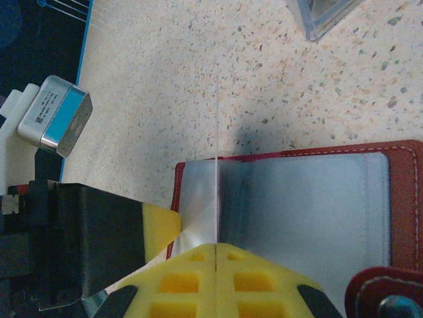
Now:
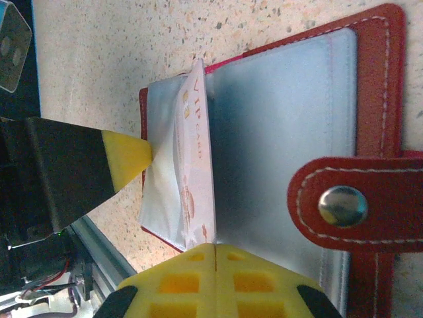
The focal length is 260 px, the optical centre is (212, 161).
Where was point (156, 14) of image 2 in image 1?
[203, 100]
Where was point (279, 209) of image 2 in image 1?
hidden
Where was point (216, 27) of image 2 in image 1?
[262, 122]
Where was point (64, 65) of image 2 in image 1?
[100, 124]
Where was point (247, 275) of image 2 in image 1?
on the gripper
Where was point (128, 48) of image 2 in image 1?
[171, 122]
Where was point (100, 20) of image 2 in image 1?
[146, 94]
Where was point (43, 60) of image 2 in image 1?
hidden
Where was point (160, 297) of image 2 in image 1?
on the gripper
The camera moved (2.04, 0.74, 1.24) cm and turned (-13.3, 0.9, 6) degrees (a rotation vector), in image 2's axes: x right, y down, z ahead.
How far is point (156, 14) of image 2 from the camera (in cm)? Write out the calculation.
In image 1: (203, 100)
Lens distortion: small
Without the rotation = (203, 100) rotated by (13.3, -0.9, -6) degrees = (188, 33)
Shift in x = 188 - 156 = 32 px
Pixels from centre = 188 - 212 = -24 px
Depth = (focal length * move right - pixels from centre * move ahead) / shift = (260 * 2.04 - (-24) * 1.24) / 32 = (530.4 - (-29.76)) / 32 = 560.16 / 32 = 17.5 cm
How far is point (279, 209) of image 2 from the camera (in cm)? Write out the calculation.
In image 1: hidden, so can't triangulate
Depth by eye: about 10.0 cm
